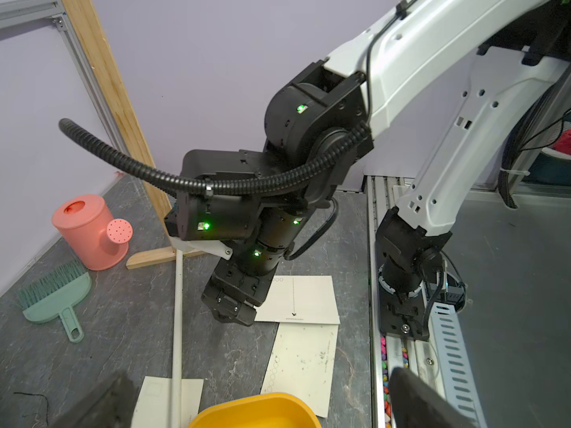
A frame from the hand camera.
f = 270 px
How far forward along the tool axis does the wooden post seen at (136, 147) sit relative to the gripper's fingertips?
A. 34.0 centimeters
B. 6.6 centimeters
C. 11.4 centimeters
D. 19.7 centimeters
A.
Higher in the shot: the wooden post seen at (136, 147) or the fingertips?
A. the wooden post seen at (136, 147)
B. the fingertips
A.
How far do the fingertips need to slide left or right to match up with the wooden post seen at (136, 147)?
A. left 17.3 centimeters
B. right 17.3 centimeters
A.
